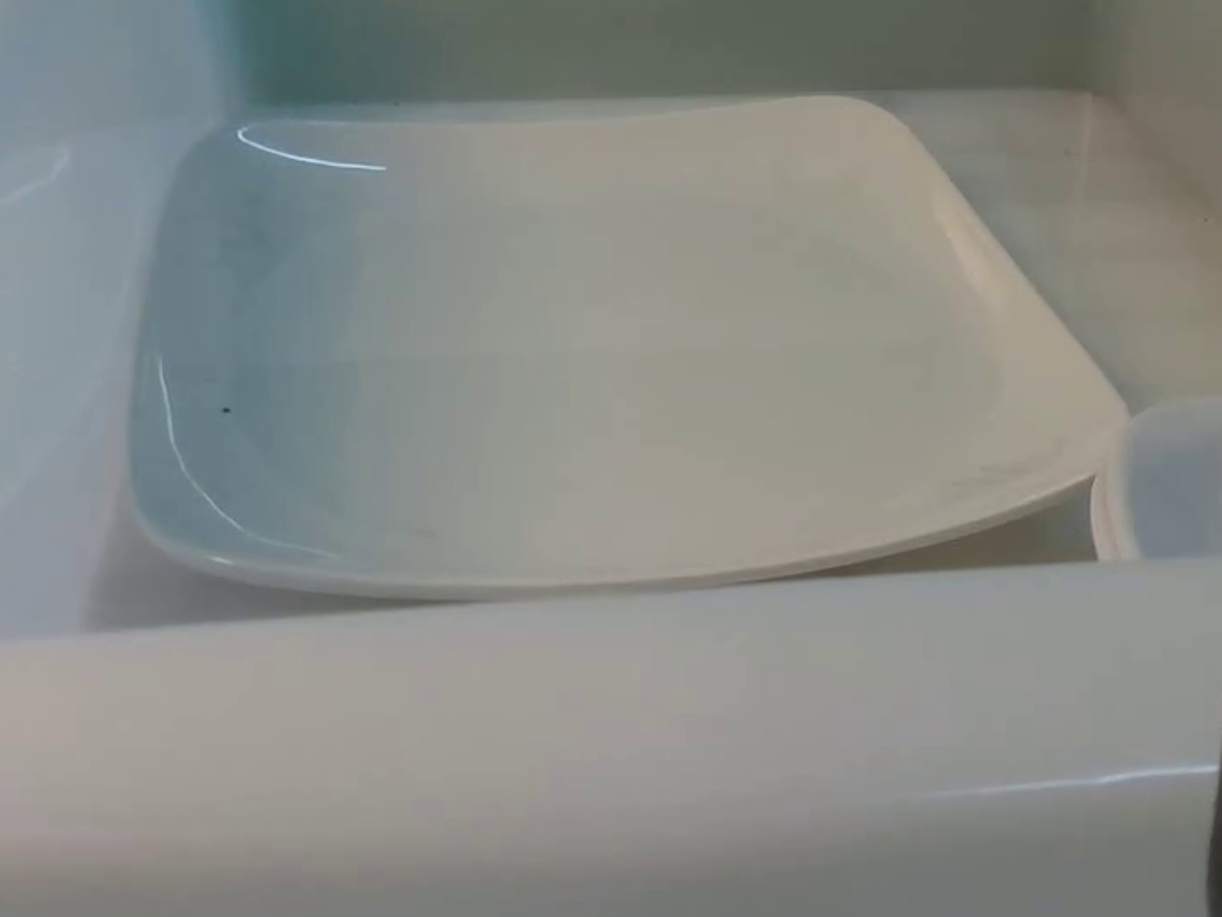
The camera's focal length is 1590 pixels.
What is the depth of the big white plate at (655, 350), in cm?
42.0
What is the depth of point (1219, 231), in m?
0.527
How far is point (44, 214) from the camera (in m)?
0.363
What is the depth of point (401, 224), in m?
0.496
